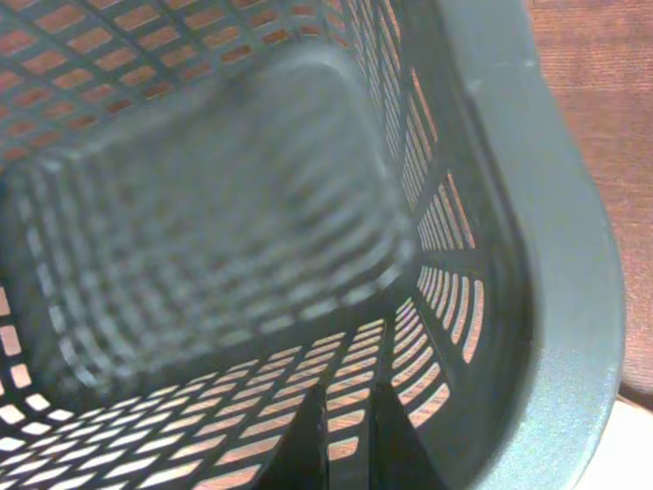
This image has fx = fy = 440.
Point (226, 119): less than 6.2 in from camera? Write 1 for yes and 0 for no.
0
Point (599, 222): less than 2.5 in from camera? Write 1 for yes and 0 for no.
0
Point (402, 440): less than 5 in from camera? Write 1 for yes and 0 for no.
1
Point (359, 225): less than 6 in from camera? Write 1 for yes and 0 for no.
0
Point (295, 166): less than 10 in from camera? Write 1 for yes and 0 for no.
0
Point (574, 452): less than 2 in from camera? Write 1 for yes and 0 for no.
0
